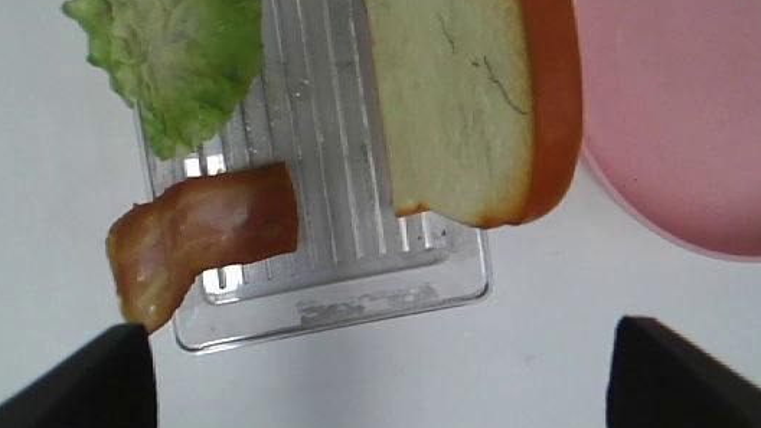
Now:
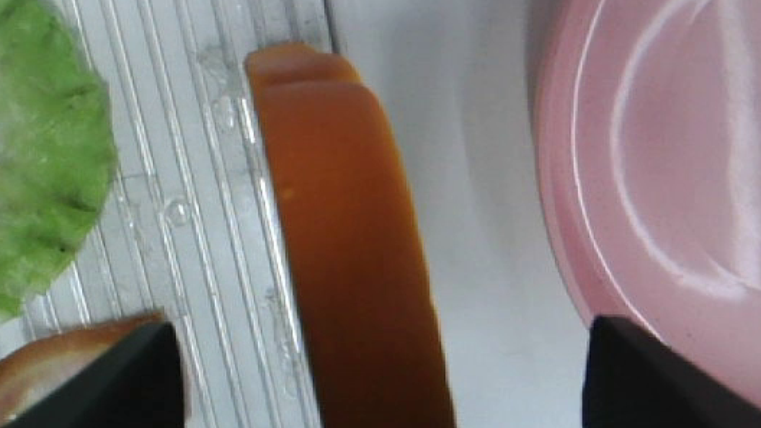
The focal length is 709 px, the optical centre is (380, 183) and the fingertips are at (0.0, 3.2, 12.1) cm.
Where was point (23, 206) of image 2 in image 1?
[204, 74]
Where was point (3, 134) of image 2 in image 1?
[195, 23]
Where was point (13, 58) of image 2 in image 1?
out of view
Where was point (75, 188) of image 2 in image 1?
[234, 68]
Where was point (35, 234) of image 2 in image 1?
[207, 96]
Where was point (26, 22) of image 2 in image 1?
out of view
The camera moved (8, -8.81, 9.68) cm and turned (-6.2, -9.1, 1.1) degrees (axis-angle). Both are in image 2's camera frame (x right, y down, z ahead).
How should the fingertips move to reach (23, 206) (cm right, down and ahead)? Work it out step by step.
Match in image 1: (204, 74)
Lens distortion: small
With the camera's turn undone = (204, 74) rotated by (6.2, 9.1, -1.1) degrees = (315, 0)
Parallax in x = 315 - 23 = 292 px
Pixels from centre = 315 - 380 = -65 px
Depth = (focal length * move right - pixels from centre * move ahead) / parallax = (709 * 8 - (-65) * 9.68) / 292 = (5672 - (-629.2)) / 292 = 6301.2 / 292 = 21.6 cm
Right of the camera = (x - centre x) * depth / focal length = (23 - 380) * 21.6 / 709 = -10.9 cm
Down from the camera = (y - centre y) * depth / focal length = (206 - 183) * 21.6 / 709 = 0.7 cm
From the fingertips = (right, down, depth) - fingertips = (-10.9, 0.7, 21.6) - (0.0, 3.2, 12.1) = (-10.9, -2.5, 9.5) cm
Between the fingers? no
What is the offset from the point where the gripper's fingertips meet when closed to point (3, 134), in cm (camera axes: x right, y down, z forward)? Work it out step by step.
Match in image 1: (195, 23)
Lens distortion: small
With the camera's turn undone = (195, 23) rotated by (6.2, 9.1, -1.1) degrees = (304, -52)
Parallax in x = 304 - 3 = 301 px
Pixels from centre = 304 - 380 = -76 px
Depth = (focal length * move right - pixels from centre * move ahead) / parallax = (709 * 8 - (-76) * 9.68) / 301 = (5672 - (-735.68)) / 301 = 6407.68 / 301 = 21.3 cm
Right of the camera = (x - centre x) * depth / focal length = (3 - 380) * 21.3 / 709 = -11.3 cm
Down from the camera = (y - centre y) * depth / focal length = (134 - 183) * 21.3 / 709 = -1.5 cm
From the fingertips = (right, down, depth) - fingertips = (-11.3, -1.5, 21.3) - (0.0, 3.2, 12.1) = (-11.3, -4.7, 9.2) cm
Between the fingers? no
